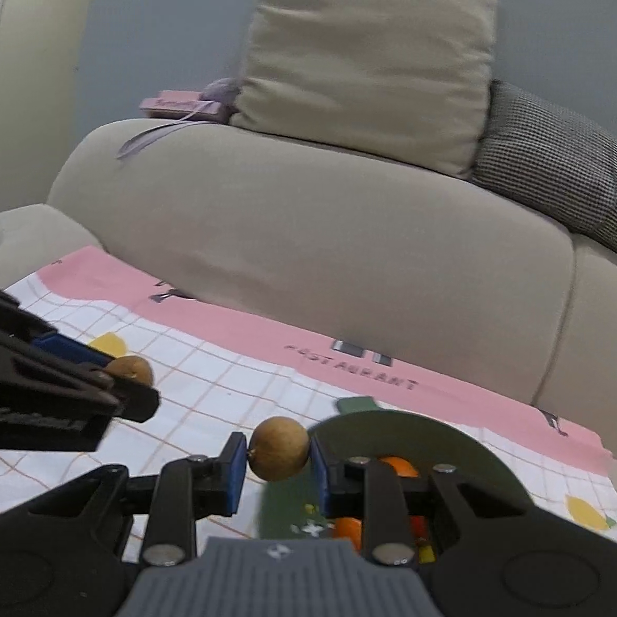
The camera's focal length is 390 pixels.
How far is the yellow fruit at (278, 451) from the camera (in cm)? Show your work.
Real size ≈ 2.3 cm
Opposite edges: (278, 416), (278, 480)
Size in pixels = 480 - 416 = 64 px
Distance from the camera = focal length · real size / size in pixels = 390 · 2.3 / 64 = 14.0 cm
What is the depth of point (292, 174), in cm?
54.2
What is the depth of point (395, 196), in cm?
50.8
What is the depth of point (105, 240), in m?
0.65
